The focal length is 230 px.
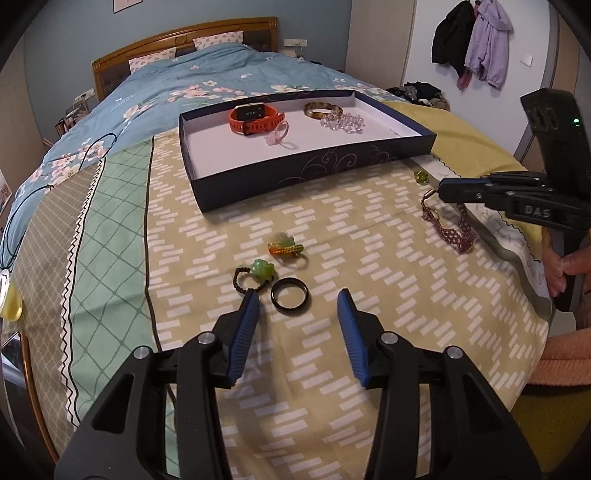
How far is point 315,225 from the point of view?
168mm

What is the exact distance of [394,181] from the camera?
21.1cm

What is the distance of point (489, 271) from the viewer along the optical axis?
0.473 feet

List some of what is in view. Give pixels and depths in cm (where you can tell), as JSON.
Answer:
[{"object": "black ring", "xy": [290, 295]}, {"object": "amber bangle", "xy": [323, 109]}, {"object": "orange-green ring", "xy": [286, 245]}, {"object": "crystal bracelet", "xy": [344, 121]}, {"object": "orange watch", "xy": [255, 116]}, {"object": "blue floral quilt", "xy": [166, 84], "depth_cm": 67.9}]

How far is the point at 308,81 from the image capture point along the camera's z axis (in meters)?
0.84

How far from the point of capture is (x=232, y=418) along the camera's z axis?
8.3 cm

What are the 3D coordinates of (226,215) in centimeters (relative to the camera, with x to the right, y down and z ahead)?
(-5.5, -1.7, 17.0)

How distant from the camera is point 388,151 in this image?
0.22m

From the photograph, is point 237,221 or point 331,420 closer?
point 331,420

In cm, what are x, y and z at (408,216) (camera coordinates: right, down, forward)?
(9.5, -1.9, 18.0)

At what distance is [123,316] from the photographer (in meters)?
0.11

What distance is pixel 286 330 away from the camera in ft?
0.38

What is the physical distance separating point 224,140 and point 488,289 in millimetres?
312

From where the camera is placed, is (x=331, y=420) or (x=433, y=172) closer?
(x=331, y=420)

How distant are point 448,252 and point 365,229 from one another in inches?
2.97

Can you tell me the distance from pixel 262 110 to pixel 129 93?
1331 mm

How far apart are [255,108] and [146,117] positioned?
41.0cm

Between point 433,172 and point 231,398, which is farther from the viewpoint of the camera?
point 433,172
